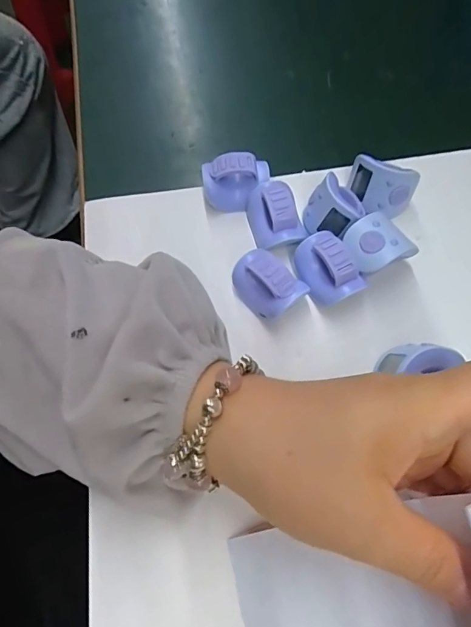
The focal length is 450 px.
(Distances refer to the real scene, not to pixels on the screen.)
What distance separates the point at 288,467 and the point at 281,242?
0.143 metres

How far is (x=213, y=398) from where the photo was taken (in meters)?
0.170

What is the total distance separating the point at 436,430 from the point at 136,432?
0.354 ft

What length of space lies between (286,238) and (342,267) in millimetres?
40

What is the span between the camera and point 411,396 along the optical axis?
0.510 ft

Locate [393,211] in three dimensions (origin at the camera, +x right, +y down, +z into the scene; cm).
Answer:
(9.9, -6.4, 28.4)

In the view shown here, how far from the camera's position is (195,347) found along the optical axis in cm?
18.7

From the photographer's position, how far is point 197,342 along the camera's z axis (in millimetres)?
190

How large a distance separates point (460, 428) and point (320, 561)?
8.8cm

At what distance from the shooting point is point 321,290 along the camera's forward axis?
0.248 metres

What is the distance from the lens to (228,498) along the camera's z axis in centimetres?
21.3

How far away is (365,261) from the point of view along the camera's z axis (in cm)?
24.4

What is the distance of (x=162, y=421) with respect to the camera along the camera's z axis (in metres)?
0.173

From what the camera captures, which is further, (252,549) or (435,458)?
(252,549)

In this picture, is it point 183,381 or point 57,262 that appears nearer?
point 183,381

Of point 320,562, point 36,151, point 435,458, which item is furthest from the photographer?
point 36,151

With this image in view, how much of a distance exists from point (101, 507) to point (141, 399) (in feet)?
0.248

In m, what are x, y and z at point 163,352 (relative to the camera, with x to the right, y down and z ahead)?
(-0.028, 0.015, 0.176)

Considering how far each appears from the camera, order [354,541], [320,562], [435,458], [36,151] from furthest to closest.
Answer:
[36,151]
[320,562]
[435,458]
[354,541]

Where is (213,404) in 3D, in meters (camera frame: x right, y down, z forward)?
(-0.008, 0.034, 0.169)

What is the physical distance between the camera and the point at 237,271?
25.5 centimetres

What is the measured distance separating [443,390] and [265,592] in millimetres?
121

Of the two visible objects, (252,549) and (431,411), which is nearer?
(431,411)
